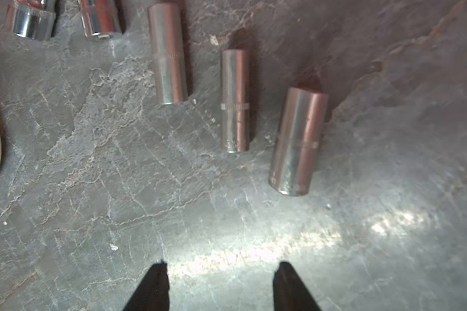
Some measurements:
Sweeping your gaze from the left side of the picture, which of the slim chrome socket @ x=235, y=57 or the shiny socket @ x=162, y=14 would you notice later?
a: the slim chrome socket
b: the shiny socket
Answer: a
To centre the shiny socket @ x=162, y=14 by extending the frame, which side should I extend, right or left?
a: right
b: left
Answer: b
